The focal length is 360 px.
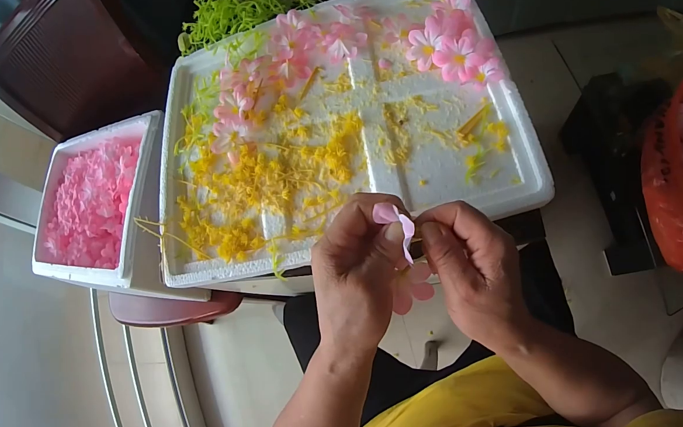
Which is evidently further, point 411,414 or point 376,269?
point 411,414

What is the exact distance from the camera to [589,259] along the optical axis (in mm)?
907

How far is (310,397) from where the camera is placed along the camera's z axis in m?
0.26

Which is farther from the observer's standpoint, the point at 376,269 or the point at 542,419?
the point at 542,419

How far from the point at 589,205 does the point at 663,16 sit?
0.60 metres

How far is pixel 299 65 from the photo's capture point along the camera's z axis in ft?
1.27

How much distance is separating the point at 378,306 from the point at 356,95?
0.735ft

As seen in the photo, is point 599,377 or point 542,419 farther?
point 542,419

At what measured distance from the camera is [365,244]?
0.25 metres

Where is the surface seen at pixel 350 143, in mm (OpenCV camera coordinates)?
(8, -68, 347)

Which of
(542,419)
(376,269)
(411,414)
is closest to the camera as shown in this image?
(376,269)

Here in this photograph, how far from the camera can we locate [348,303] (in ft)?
0.72

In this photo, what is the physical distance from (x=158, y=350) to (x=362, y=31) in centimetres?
119.7

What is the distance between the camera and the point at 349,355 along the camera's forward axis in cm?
23.6

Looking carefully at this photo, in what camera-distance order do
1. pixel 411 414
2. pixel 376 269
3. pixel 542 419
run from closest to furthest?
pixel 376 269 → pixel 542 419 → pixel 411 414

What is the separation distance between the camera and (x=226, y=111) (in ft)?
1.27

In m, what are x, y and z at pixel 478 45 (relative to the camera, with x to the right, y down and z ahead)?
(0.138, -0.174, 0.324)

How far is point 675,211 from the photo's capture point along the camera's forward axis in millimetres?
380

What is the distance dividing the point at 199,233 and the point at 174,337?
994 mm

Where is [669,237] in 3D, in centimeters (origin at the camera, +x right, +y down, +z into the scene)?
(54.5, 5.6, 41.9)

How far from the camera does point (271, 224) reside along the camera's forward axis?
1.143 feet

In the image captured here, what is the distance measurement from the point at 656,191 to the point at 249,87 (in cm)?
63.0

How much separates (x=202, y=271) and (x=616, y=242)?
1.05 meters
